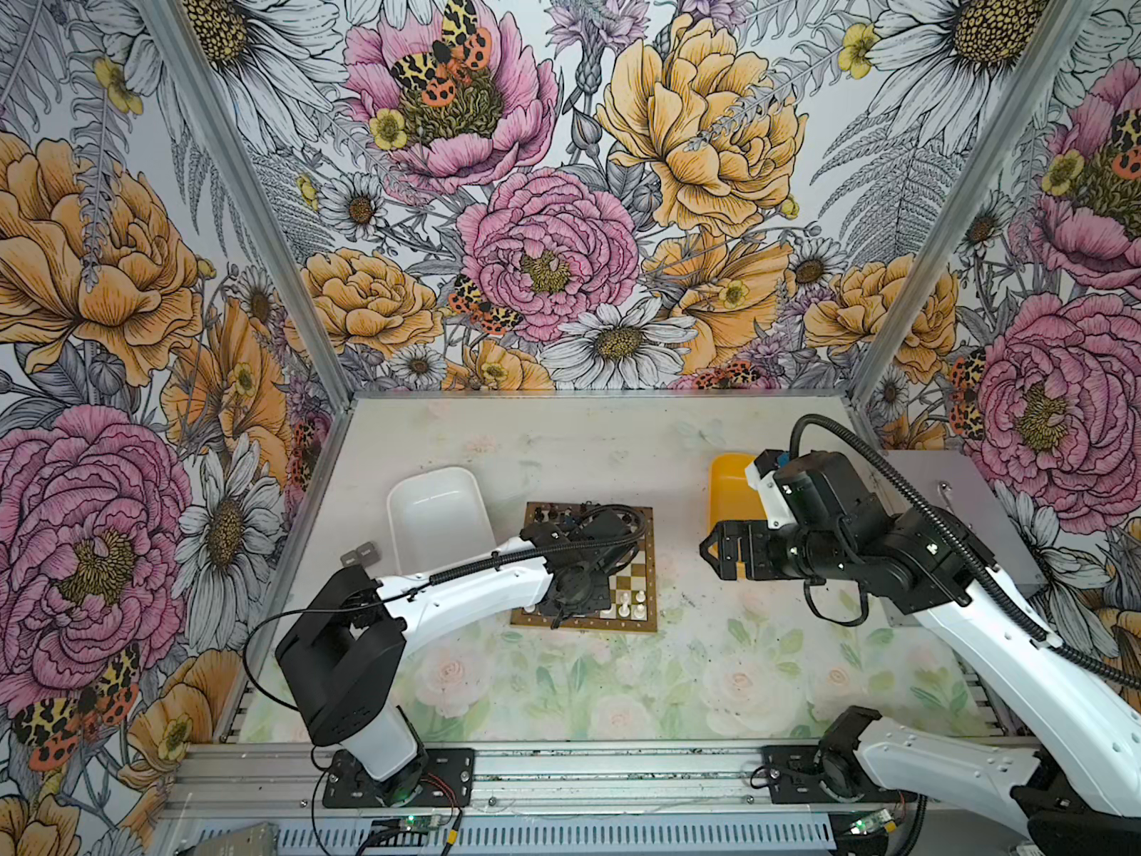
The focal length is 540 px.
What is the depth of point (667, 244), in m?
1.02
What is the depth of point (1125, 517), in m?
0.68
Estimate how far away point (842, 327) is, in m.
1.16
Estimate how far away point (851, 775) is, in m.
0.66
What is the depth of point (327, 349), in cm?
117.4
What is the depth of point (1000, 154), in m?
0.86
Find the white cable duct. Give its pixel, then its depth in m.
(778, 837), 0.713 m
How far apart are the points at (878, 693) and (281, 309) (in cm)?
123.4
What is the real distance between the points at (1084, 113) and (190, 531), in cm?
137.1
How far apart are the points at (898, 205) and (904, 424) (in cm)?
42.9
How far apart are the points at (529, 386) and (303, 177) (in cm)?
59.3
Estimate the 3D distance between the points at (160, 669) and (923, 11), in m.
1.39
